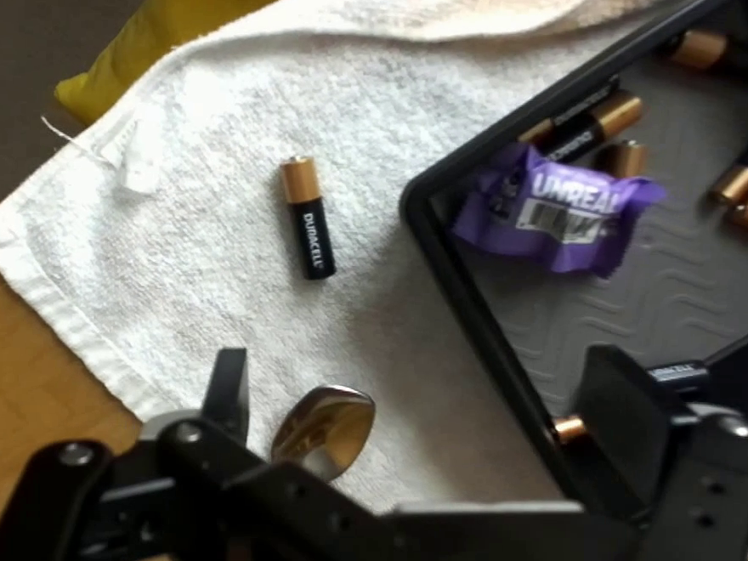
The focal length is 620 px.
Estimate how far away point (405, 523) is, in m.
0.088
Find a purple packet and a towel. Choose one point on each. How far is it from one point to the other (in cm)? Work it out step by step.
Purple packet: pixel (553, 212), depth ≈ 22.3 cm
Towel: pixel (138, 240), depth ≈ 24.7 cm
Offset across the image ≈ 15.5 cm
Depth offset = 24.7 − 22.3 = 2.4 cm
Straight-line distance = √(offset across the image² + depth offset²) = √(15.5² + 2.4²) = 15.7 cm
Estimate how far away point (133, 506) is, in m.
0.111
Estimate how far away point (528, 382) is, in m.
0.276
